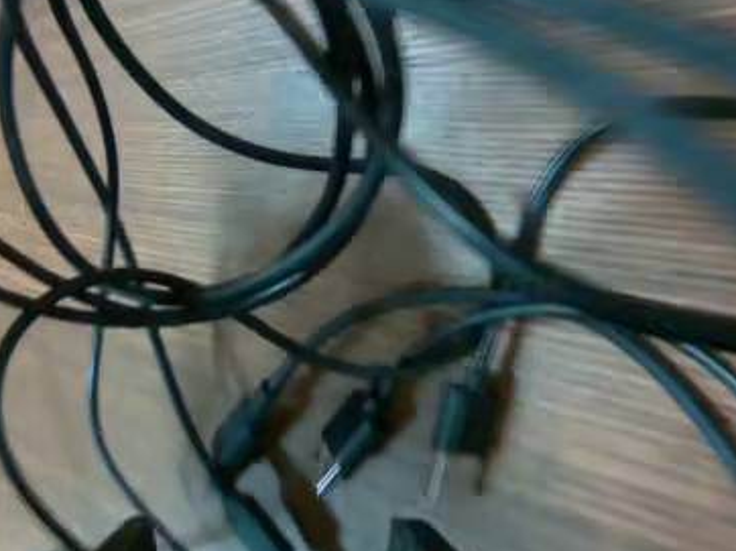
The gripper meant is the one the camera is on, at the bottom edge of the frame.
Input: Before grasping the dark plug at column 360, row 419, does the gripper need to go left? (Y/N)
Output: N
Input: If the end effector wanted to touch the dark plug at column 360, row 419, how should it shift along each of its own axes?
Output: 2.2 centimeters to the right, 3.4 centimeters down, 8.3 centimeters forward
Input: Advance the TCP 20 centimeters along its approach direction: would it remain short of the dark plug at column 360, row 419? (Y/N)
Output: N
